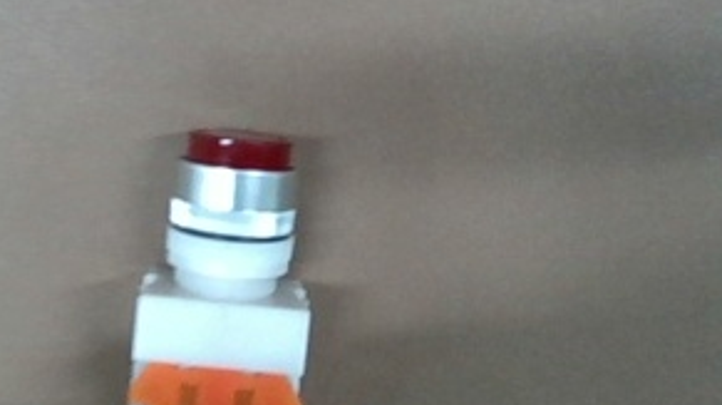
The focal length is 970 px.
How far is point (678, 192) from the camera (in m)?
0.230
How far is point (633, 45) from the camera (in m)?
0.226
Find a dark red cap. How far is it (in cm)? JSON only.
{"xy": [219, 145], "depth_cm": 20.6}
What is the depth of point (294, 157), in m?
0.230
